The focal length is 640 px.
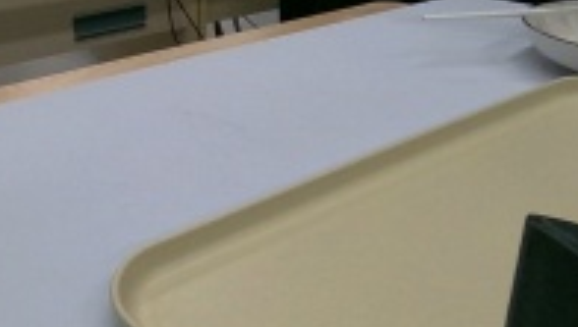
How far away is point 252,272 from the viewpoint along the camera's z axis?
25.5 cm

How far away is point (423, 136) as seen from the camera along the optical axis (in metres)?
0.361

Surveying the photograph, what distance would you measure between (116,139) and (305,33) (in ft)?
0.908

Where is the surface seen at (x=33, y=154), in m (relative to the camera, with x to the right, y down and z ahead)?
(-0.144, -0.006, 0.344)

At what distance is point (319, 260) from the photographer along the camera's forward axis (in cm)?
26.6

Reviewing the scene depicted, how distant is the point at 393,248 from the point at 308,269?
0.131 feet

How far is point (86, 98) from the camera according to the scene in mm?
430

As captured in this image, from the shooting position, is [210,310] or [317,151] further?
[317,151]

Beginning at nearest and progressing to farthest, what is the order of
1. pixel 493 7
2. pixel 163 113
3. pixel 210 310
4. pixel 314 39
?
1. pixel 210 310
2. pixel 163 113
3. pixel 314 39
4. pixel 493 7

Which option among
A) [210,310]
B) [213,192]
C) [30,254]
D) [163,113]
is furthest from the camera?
[163,113]

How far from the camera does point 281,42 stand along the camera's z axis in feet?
1.875

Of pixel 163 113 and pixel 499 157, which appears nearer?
pixel 499 157

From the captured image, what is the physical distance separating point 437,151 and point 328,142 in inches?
2.28

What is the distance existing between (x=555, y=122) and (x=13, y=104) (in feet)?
1.117

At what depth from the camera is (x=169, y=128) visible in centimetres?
38.9

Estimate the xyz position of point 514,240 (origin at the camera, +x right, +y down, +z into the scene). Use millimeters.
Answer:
(93, 33, 291)

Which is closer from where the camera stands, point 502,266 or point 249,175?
point 502,266

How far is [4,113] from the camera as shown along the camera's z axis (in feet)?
1.304

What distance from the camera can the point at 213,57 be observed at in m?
0.524

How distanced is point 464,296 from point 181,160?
0.535ft

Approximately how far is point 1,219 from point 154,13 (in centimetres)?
140.9

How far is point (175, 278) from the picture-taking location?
24.5 centimetres

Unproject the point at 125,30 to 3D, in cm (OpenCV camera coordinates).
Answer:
(-40.8, -33.3, 157.2)
